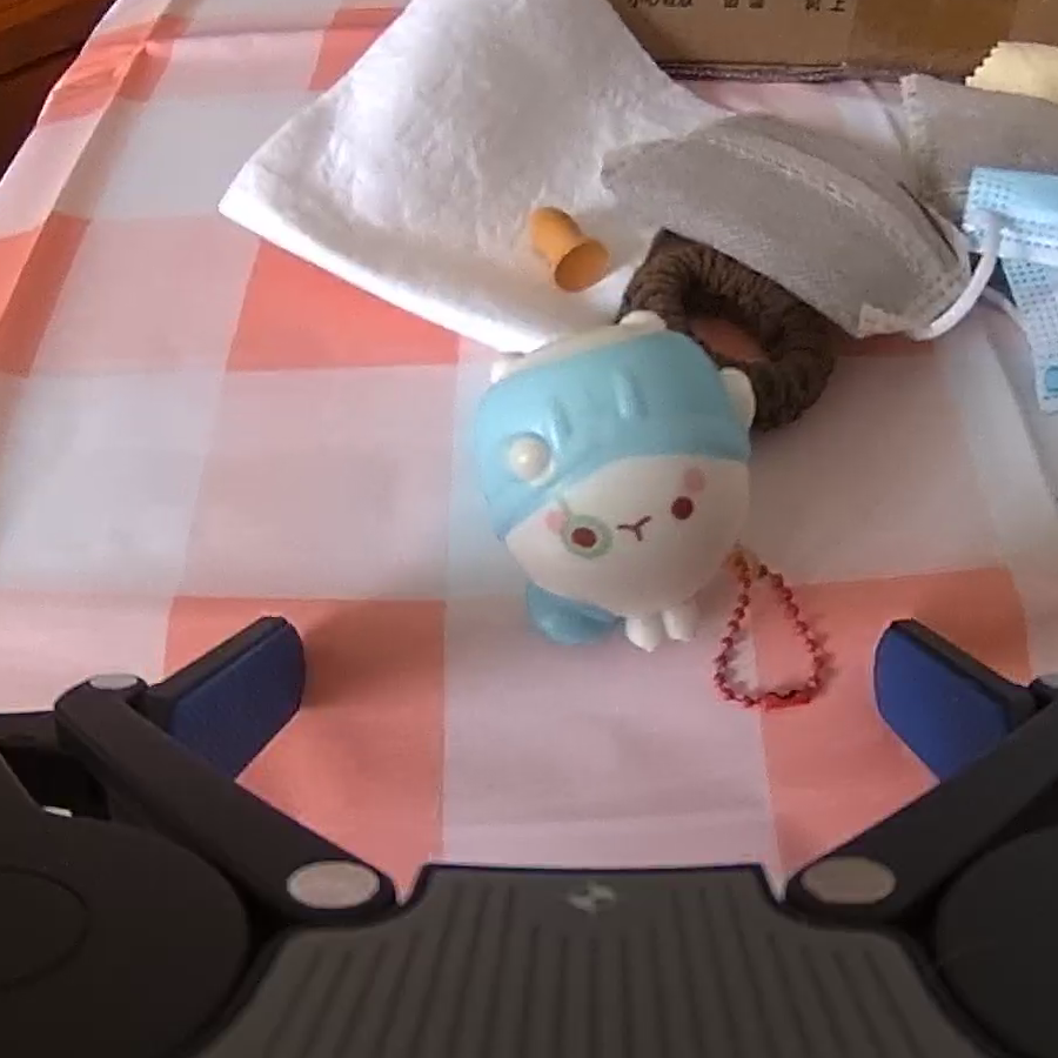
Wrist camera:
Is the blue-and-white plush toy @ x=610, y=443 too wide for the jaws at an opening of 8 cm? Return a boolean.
False

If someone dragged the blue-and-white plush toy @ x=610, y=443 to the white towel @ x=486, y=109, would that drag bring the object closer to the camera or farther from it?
Farther

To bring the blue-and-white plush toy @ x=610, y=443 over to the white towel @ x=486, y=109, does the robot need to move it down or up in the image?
Up

